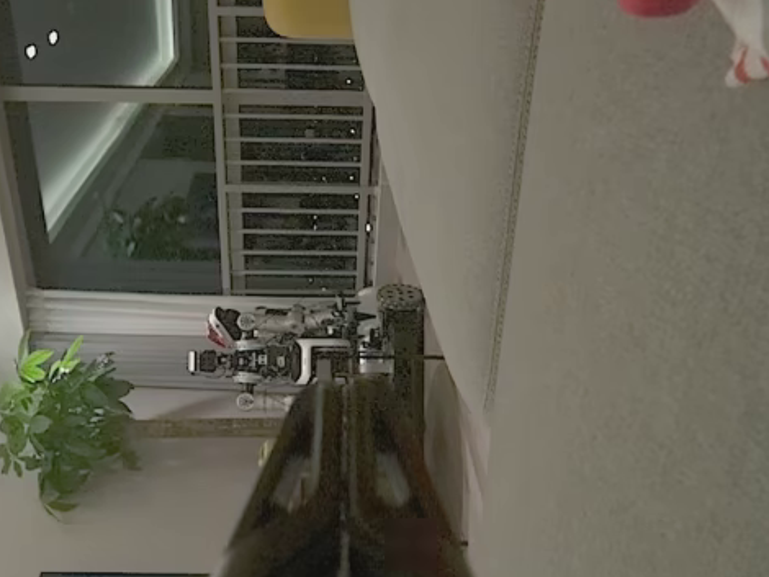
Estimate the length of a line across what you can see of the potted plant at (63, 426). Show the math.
Physical span: about 74.3 cm
Edges: (56, 356), (72, 509)
Span in pixels = sqrt((72 - 56)^2 + (509 - 356)^2) = 154 px
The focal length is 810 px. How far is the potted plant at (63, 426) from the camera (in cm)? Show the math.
Depth = focal length * physical span / span in pixels = 810 * 74.3 / 154 = 390.8 cm
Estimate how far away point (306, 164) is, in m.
4.323
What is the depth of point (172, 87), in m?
4.163
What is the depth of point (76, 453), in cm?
390.1
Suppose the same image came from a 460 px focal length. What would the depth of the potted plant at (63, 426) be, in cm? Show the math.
Depth = focal length * physical span / span in pixels = 460 * 74.3 / 154 = 221.9 cm
